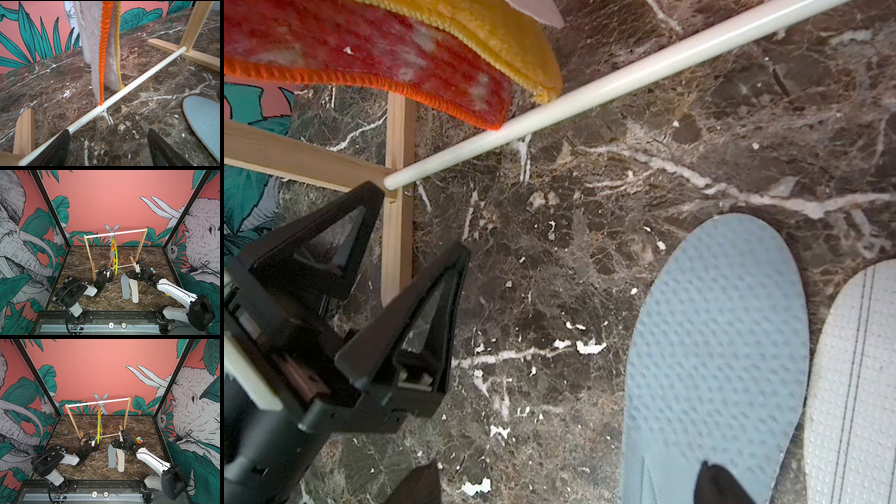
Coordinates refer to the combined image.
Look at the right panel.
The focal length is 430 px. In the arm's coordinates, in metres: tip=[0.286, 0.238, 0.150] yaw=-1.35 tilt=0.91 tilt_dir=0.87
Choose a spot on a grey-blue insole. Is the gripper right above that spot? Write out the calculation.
Grey-blue insole: at (710, 339)
Where the gripper would land: (741, 413)
Error right in the image ~ -0.014 m
Error up in the image ~ 0.031 m
Image right, in the arm's axes = (cos(yaw), sin(yaw)) = (cos(-1.35), sin(-1.35)) = (0.219, -0.976)
Image up, in the arm's axes = (-sin(yaw), cos(yaw)) = (0.976, 0.219)
Move = error right * image right + error up * image up = -0.014 * (0.219, -0.976) + 0.031 * (0.976, 0.219) = (0.027, 0.020) m
New position = tip + move = (0.286, 0.238) + (0.027, 0.020) = (0.313, 0.258) m
Distance to move = sqrt(0.027**2 + 0.020**2) = 0.034 m
Lined up (within 0.02 m)? 0.034 >= 0.02, so no
